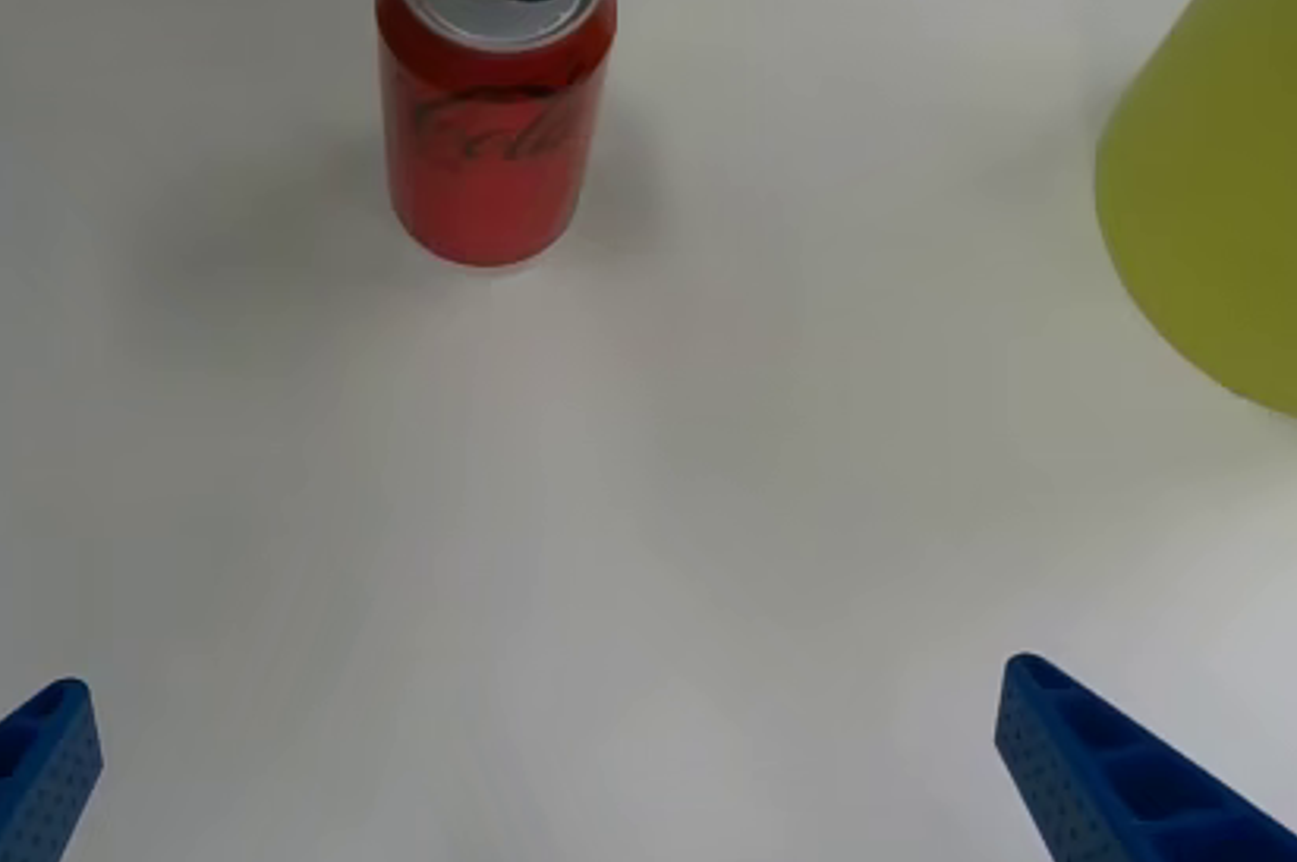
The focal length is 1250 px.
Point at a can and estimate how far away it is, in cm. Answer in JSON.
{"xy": [495, 39], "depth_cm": 31.4}
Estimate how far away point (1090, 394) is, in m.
0.425
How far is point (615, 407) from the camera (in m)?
0.406
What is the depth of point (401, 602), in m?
0.373
